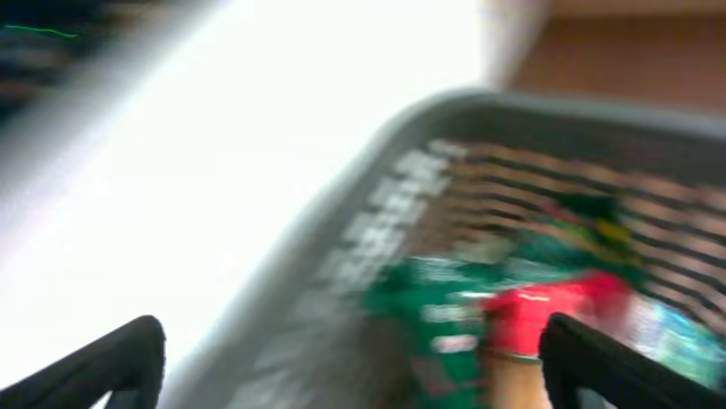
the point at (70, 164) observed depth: 22 cm
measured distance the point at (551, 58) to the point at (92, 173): 74 cm
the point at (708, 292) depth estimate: 26 cm
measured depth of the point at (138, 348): 8 cm
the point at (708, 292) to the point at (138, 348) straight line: 34 cm
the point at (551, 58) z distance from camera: 69 cm
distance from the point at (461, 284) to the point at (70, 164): 27 cm
